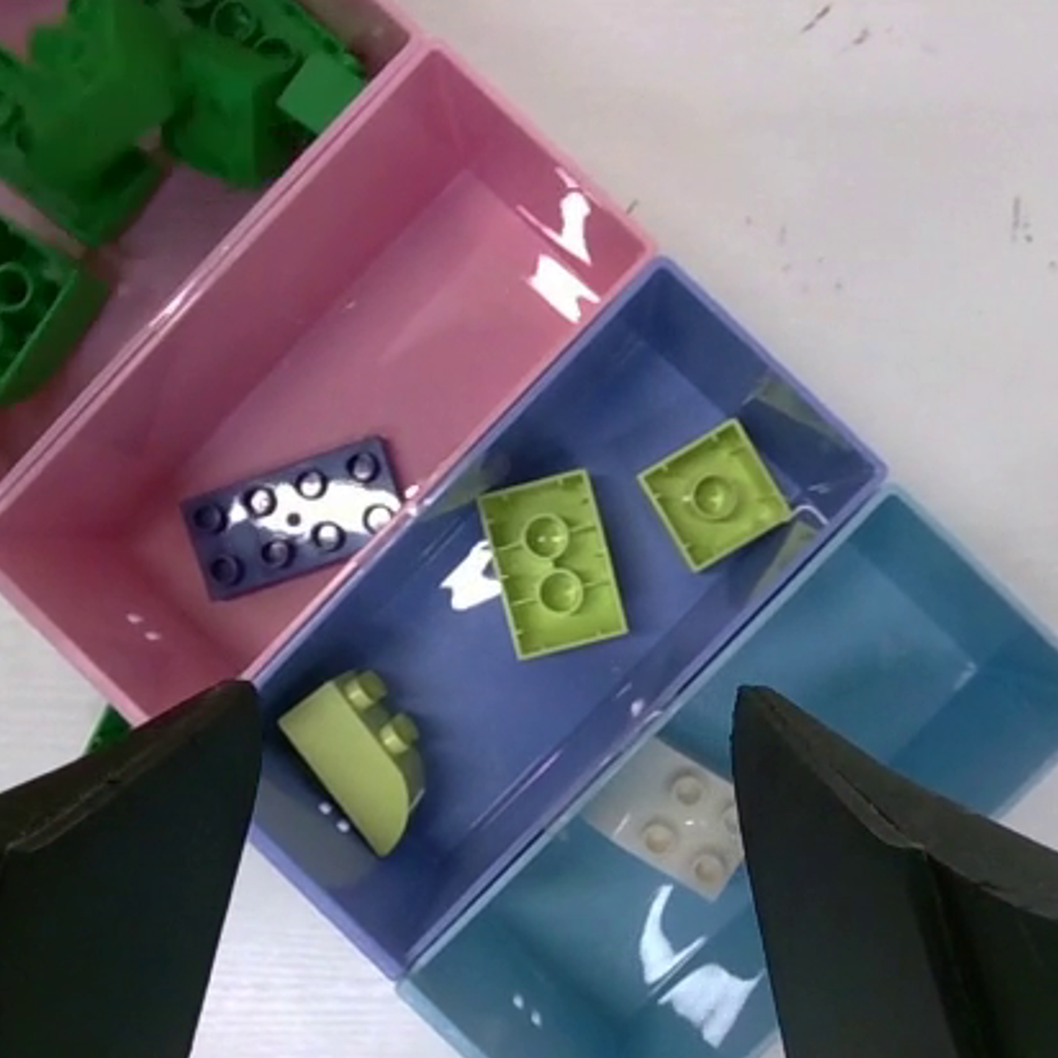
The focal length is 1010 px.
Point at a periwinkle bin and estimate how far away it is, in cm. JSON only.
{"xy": [517, 730], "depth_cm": 30.0}
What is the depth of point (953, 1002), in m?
0.071
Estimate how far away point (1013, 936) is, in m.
0.063
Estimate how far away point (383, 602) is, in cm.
29.3
